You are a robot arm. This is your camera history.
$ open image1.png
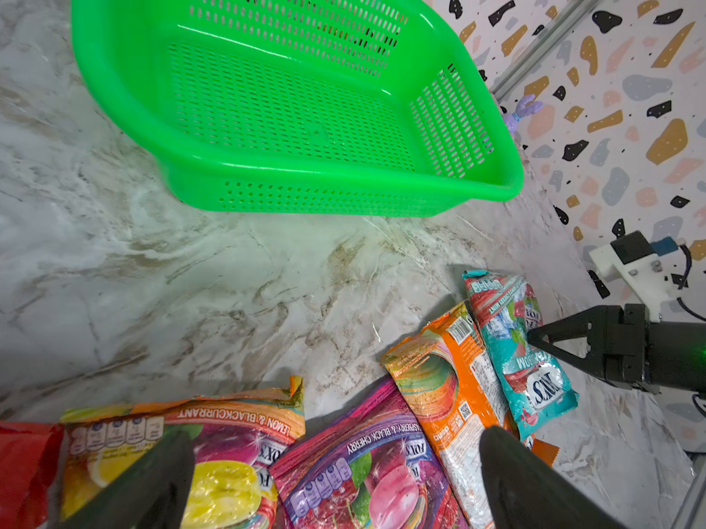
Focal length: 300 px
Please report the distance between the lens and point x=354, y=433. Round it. 0.20m from the camera.
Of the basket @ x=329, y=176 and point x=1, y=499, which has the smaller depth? The closer one is point x=1, y=499.
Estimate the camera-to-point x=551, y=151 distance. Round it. Maybe 0.64m.
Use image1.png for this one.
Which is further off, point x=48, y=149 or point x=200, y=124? It would be point x=200, y=124.
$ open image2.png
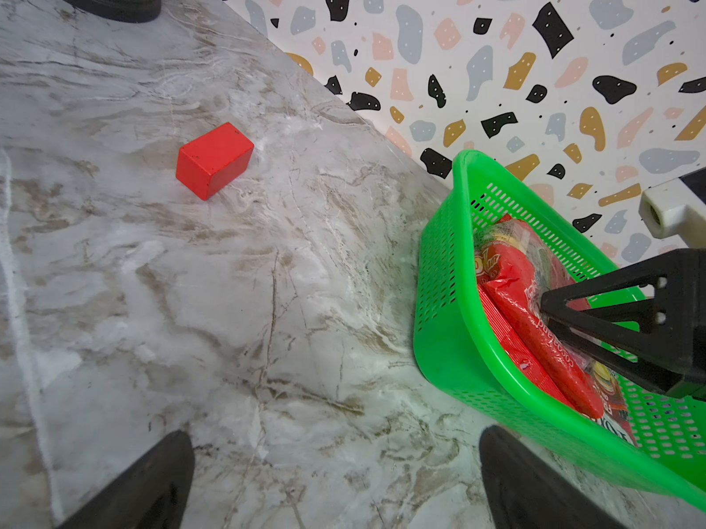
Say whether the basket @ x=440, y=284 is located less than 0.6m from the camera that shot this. Yes
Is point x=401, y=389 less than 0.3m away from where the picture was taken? Yes
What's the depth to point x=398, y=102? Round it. I'd estimate 0.45m.
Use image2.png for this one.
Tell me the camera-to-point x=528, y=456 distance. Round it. About 0.08m.
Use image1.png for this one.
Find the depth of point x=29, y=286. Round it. Around 0.16m.
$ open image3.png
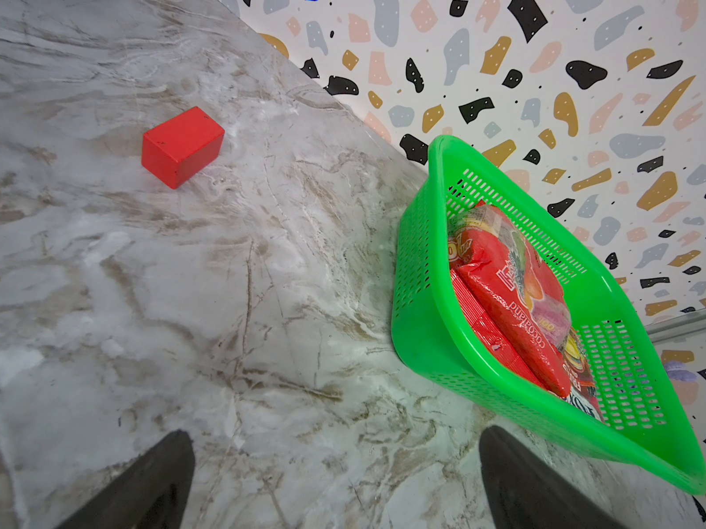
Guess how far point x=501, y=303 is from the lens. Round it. I'd say 0.24m.
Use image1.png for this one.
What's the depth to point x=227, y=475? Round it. About 0.15m from the camera.
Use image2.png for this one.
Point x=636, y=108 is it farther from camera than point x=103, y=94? Yes
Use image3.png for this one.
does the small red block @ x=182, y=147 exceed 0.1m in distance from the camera Yes
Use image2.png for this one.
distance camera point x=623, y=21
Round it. Roughly 0.36m from the viewpoint.
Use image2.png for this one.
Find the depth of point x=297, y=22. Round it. Point x=297, y=22 sits about 0.40m away.
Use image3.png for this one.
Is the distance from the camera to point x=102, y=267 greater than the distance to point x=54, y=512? Yes
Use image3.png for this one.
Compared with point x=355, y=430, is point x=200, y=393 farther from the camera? No
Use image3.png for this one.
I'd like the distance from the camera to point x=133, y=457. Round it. Roughly 0.14m.
